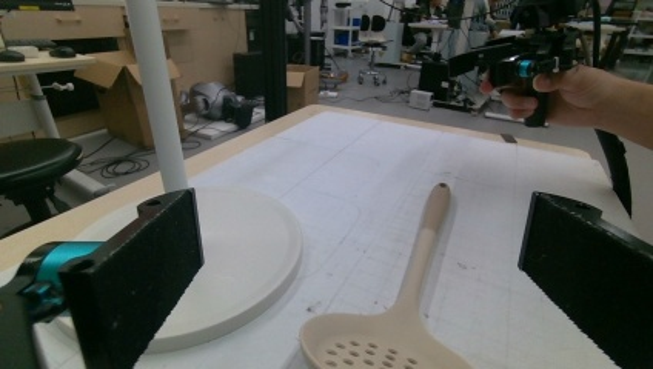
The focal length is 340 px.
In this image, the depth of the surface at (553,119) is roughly 40.4 cm.
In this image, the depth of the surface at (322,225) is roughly 35.5 cm.
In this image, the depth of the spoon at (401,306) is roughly 25.8 cm.
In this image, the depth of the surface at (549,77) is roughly 35.2 cm.
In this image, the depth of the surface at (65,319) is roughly 22.4 cm.
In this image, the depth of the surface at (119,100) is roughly 202.7 cm.
